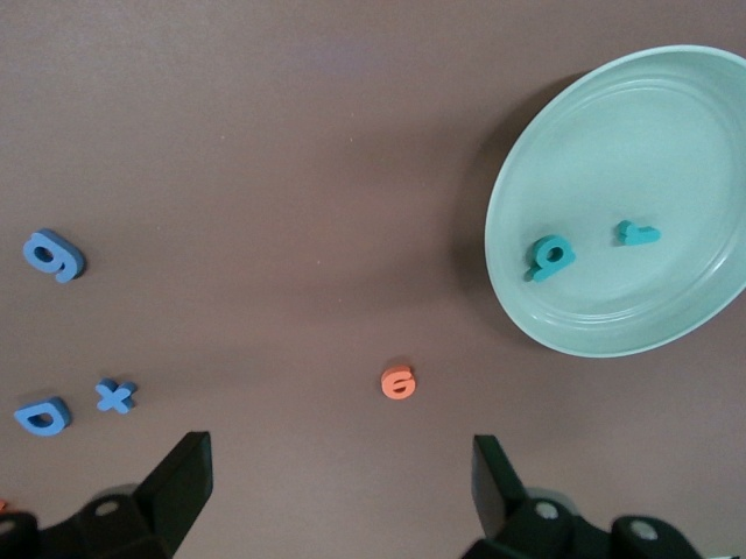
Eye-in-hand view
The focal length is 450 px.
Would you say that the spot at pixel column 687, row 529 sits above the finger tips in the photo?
No.

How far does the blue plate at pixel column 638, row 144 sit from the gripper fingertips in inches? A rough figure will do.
About 10 inches from the blue plate.

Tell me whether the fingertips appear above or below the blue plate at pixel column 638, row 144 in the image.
The fingertips appear below the blue plate at pixel column 638, row 144 in the image.

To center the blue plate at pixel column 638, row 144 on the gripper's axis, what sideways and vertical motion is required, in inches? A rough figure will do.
Go 7 inches right and 5 inches up.

